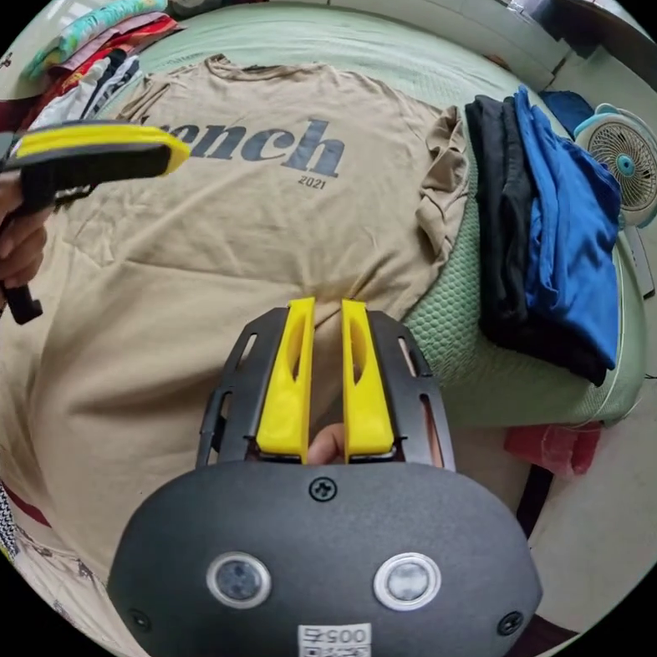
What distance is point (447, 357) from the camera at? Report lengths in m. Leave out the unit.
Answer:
0.174
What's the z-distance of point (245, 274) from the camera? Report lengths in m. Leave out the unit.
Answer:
0.161
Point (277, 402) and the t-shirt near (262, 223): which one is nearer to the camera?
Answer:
point (277, 402)
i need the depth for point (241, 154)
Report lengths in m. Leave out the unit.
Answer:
0.180
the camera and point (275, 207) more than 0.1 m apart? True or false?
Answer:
true
